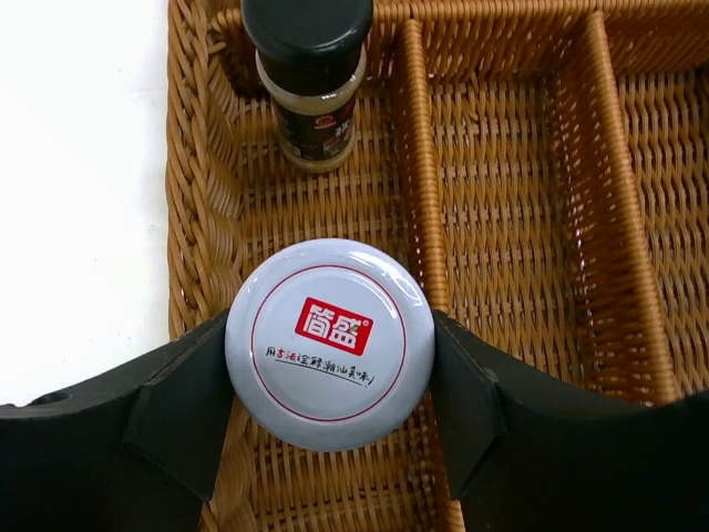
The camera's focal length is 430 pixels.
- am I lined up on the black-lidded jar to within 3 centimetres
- Nope
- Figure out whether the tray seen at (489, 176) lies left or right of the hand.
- Pretty sure it's right.
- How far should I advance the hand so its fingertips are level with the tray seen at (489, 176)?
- Close to 10.6 centimetres.
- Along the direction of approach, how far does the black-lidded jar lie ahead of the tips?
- The black-lidded jar: 5.1 centimetres.
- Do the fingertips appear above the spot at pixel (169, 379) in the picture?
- Yep.
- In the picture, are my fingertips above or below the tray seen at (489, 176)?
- In the picture, the fingertips are below the tray seen at (489, 176).
